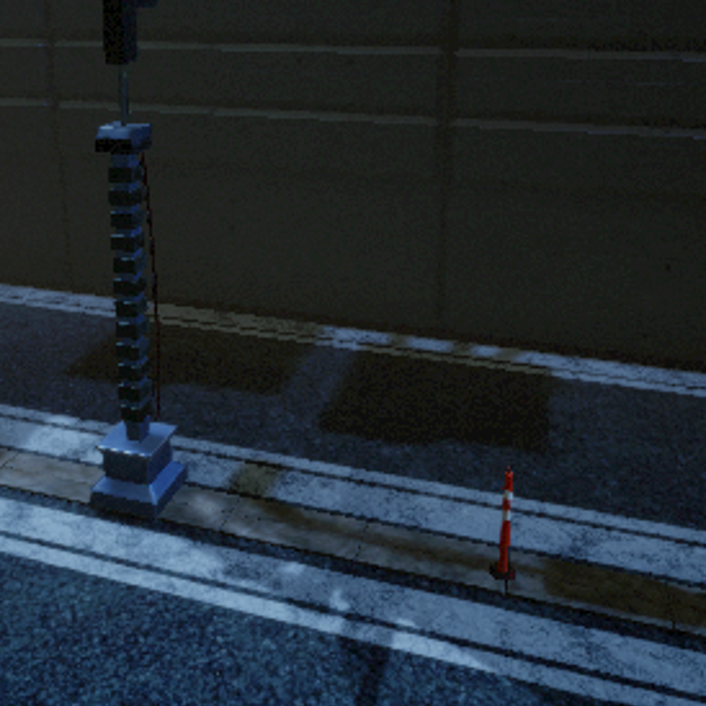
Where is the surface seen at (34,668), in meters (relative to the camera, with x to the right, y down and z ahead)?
(-2.33, 2.20, 6.38)

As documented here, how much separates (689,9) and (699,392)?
15.1ft

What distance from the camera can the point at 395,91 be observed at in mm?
10564

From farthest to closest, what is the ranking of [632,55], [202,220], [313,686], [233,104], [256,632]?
[202,220]
[233,104]
[632,55]
[256,632]
[313,686]

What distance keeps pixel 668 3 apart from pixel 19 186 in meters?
9.85

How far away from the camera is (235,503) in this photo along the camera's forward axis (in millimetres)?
8242

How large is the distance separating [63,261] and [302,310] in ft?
13.5

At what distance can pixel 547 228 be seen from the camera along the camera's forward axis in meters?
11.1

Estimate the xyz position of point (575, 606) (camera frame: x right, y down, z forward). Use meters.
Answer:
(1.71, 1.89, 7.26)

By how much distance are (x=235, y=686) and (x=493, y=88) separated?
7380 mm

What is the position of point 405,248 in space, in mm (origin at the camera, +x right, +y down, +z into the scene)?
(710, -1537, 11664)

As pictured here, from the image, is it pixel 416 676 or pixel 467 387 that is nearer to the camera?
pixel 416 676

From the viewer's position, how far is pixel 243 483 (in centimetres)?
860

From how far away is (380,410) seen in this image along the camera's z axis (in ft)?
32.8

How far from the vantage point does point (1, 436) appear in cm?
917

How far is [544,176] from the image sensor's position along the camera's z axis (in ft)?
34.8

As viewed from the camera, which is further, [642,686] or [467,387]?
[467,387]

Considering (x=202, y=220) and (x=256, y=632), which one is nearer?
(x=256, y=632)

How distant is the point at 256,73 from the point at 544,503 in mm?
6536

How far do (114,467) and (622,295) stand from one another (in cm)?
688

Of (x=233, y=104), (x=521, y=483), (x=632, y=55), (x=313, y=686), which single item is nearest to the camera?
(x=313, y=686)

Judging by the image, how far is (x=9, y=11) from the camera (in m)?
11.3

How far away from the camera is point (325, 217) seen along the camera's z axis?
463 inches
